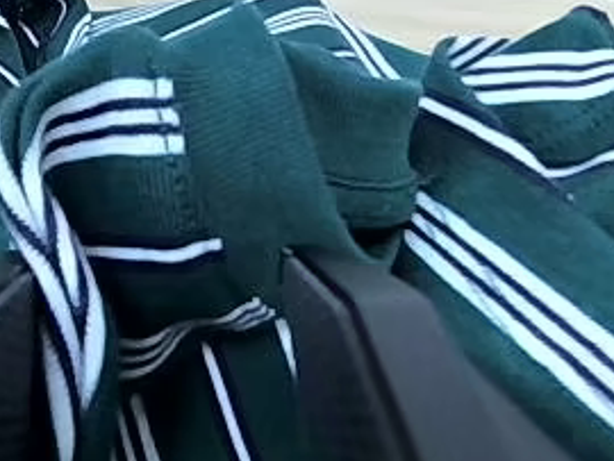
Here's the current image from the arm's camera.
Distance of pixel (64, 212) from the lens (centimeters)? 9.6
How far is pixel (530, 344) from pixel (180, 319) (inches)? 2.1
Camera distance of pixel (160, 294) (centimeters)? 10.4
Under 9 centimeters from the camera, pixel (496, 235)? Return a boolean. False
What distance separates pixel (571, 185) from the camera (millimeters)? 134
